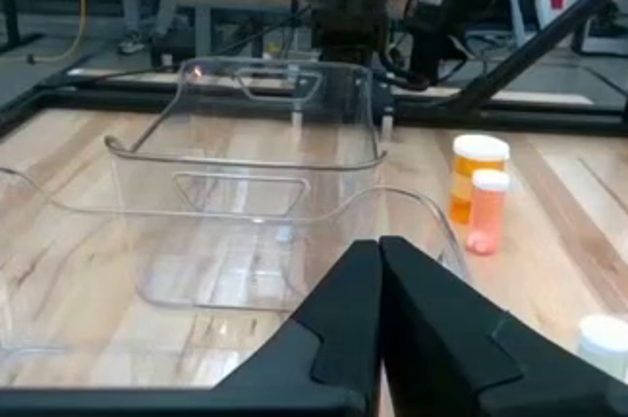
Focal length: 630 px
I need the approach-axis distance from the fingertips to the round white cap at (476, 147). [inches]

~15.4 in

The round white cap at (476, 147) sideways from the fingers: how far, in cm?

right by 11.9 cm

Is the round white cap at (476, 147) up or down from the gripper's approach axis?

down

